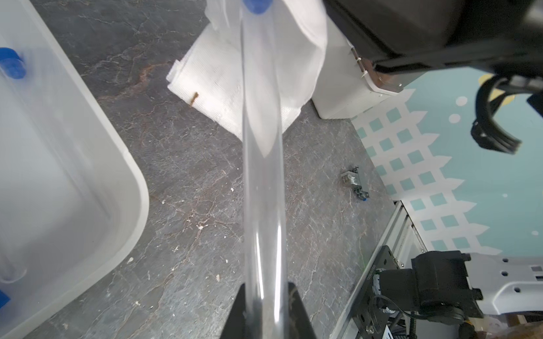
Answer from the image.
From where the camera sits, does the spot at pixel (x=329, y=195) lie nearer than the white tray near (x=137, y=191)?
no
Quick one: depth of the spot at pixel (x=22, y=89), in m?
0.184m
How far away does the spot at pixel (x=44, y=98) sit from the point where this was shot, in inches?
7.4in
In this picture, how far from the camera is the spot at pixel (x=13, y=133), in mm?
171mm
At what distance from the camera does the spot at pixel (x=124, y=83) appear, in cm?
24.5cm
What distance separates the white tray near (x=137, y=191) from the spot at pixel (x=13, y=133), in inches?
4.6in
